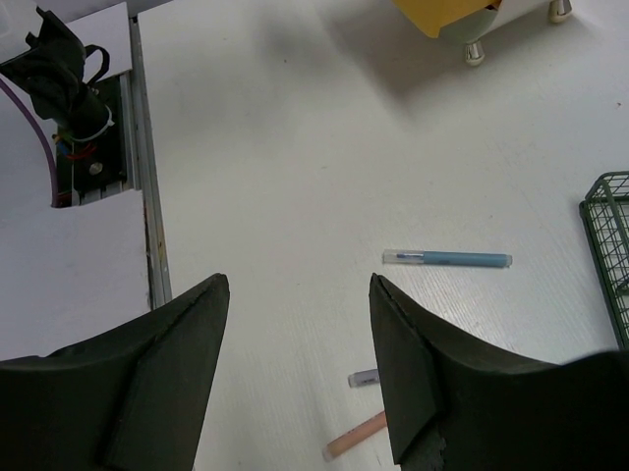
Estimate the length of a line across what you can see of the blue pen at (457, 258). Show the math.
True size ≈ 11.9 cm
Endpoints: (382, 256), (511, 261)
Apparent size = √((511 − 382)² + (261 − 256)²) = 129 px
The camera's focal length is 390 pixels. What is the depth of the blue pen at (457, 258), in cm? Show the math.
Distance from the camera = focal length × true size ÷ apparent size = 390 × 11.9 ÷ 129 = 36.0 cm
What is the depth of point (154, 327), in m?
0.091
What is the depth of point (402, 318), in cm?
10.0
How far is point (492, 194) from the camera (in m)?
0.398
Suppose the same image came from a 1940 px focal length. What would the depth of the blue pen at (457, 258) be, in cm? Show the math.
Distance from the camera = focal length × true size ÷ apparent size = 1940 × 11.9 ÷ 129 = 179.0 cm
